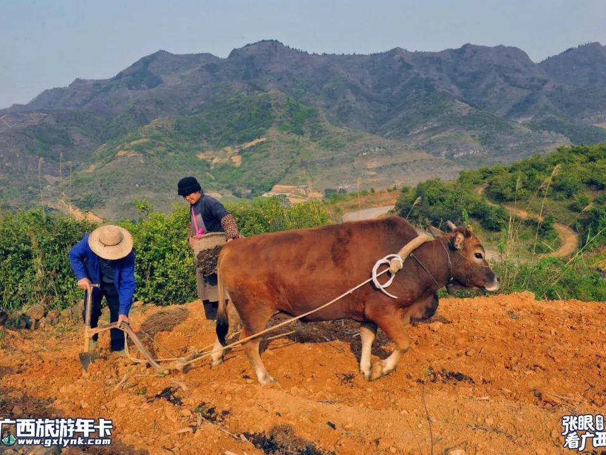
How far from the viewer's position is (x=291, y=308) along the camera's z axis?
214 inches

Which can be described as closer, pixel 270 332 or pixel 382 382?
pixel 382 382

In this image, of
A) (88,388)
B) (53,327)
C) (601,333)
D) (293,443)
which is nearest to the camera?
(293,443)

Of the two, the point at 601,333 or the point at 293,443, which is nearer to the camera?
the point at 293,443

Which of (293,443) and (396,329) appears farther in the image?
(396,329)

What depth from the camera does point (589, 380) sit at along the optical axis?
536 centimetres

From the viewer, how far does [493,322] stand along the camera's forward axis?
7243mm

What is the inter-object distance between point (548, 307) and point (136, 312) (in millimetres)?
7814

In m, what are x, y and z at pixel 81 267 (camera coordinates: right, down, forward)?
(-2.74, 0.50, 5.55)

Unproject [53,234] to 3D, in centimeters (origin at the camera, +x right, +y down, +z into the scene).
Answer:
(-515, 14, 927)

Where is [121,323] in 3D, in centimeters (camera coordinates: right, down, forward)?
(-216, 115, 536)

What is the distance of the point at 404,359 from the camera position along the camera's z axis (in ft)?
19.4

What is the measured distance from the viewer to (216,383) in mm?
5387

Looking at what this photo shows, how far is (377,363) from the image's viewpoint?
5444mm

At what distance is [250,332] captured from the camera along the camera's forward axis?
5416 millimetres

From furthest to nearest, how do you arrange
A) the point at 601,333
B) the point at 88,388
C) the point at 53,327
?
the point at 53,327, the point at 601,333, the point at 88,388

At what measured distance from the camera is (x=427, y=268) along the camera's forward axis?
552 centimetres

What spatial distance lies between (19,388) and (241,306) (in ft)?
9.09

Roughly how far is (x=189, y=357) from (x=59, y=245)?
5244mm

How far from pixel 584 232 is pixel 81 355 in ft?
122

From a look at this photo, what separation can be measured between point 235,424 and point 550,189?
1714 inches

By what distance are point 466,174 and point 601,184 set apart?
14.7 m

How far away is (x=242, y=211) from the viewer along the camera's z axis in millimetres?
12062
